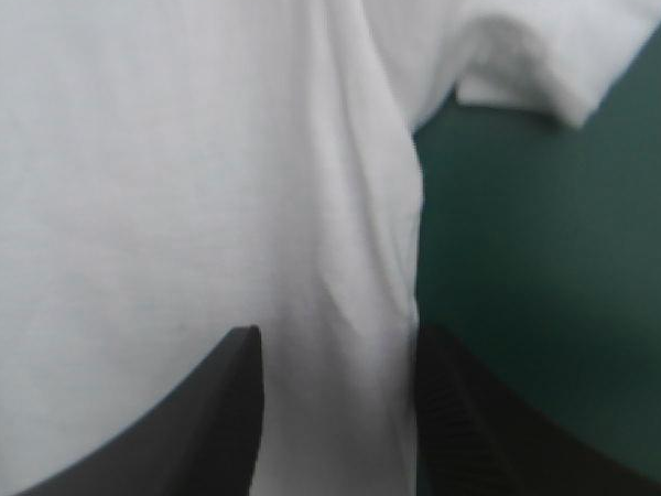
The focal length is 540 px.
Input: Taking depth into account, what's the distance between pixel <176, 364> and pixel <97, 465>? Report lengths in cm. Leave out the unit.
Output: 7.9
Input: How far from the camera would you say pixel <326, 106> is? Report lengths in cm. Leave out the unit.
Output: 12.8
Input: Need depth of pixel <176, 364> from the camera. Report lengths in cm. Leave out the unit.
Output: 14.9
